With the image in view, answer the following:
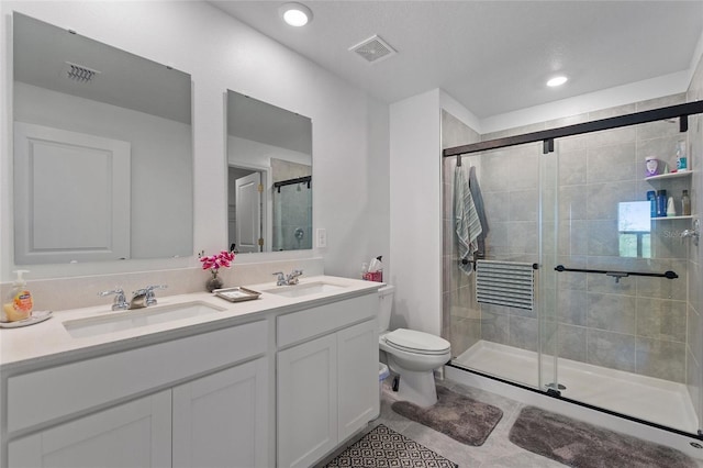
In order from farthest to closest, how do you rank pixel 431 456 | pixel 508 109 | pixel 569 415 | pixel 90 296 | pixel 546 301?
pixel 508 109, pixel 546 301, pixel 569 415, pixel 431 456, pixel 90 296

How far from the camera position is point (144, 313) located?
1.26 meters

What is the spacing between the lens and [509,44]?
6.57 feet

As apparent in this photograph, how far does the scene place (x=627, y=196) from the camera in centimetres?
231

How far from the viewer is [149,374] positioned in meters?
0.98

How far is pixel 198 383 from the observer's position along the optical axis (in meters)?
1.08

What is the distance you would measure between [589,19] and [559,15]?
0.19 metres

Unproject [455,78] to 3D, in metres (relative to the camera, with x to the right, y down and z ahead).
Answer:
(0.81, -1.22, 2.45)

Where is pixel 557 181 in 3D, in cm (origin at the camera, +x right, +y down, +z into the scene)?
(156, -40, 237)

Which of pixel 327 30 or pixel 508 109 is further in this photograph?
pixel 508 109

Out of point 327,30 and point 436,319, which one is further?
point 436,319

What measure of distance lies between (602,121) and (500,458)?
2.13 meters

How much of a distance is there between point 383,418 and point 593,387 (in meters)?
1.61

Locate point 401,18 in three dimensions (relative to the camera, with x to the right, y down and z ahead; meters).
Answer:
(0.28, -1.22, 1.76)

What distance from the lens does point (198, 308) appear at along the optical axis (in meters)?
1.41

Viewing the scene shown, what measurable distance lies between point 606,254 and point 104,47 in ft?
11.2

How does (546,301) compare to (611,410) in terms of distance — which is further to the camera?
(546,301)

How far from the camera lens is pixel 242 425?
120cm

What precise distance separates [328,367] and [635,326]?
244cm

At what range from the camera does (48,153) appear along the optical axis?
120cm

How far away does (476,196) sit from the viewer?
9.05 ft

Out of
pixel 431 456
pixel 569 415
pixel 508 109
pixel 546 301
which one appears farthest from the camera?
pixel 508 109

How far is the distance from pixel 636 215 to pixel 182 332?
115 inches
